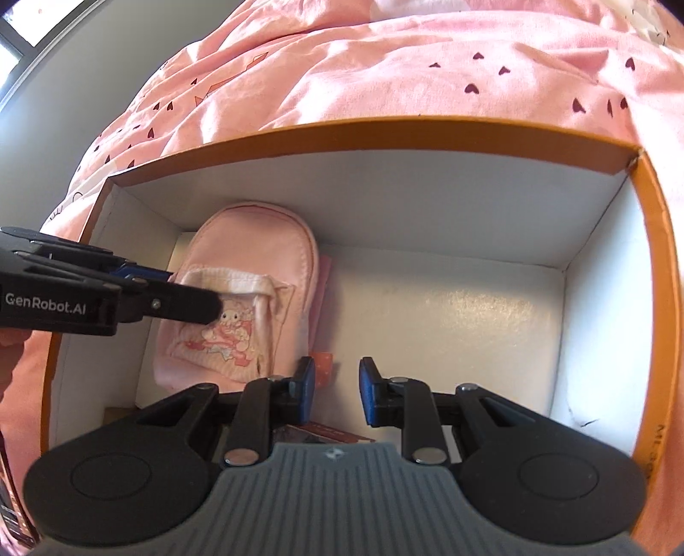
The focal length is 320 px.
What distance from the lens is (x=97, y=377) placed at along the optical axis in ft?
0.606

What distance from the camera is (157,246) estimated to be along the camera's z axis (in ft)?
0.760

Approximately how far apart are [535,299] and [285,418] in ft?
0.505

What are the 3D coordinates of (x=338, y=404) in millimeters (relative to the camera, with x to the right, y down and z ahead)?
(1, 72, 188)

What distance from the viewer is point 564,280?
158 millimetres

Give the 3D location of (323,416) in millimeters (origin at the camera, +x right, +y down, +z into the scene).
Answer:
(-9, 80, 189)

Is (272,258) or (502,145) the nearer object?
(502,145)

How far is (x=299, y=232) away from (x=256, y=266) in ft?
0.101

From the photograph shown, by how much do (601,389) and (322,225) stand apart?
172 mm

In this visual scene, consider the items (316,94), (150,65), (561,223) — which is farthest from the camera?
(150,65)

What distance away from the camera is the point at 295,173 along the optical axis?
142 millimetres

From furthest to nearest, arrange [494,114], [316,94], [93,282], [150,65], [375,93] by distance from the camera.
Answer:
[150,65] > [316,94] > [375,93] > [494,114] > [93,282]

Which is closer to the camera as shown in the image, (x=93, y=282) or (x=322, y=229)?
(x=93, y=282)

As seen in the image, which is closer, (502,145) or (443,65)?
(502,145)

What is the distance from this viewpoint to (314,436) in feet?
0.543

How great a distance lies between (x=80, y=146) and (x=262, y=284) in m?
1.324

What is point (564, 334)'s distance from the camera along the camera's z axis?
0.147 metres

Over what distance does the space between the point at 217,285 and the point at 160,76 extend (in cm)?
51.2

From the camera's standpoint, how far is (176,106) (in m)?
0.343

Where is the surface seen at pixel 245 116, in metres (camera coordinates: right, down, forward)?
(-0.086, -0.161, 0.262)

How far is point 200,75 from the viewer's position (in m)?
0.372

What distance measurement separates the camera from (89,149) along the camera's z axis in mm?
370

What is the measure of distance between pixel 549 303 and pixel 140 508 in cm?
20.2
